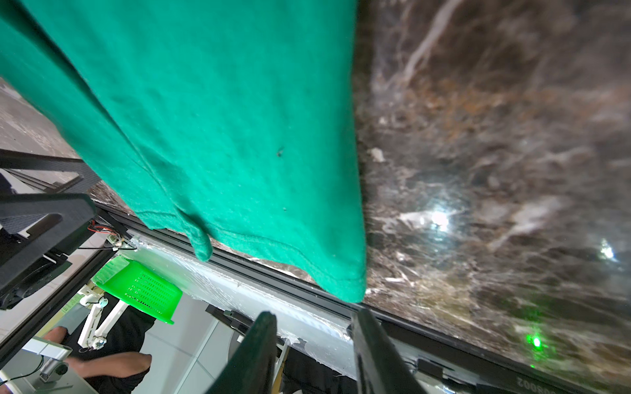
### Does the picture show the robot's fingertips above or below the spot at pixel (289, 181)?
Below.

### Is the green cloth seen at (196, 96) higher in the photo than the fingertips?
Yes.

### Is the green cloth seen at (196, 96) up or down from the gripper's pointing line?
Up.

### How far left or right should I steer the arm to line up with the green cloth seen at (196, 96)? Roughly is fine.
4 cm left.

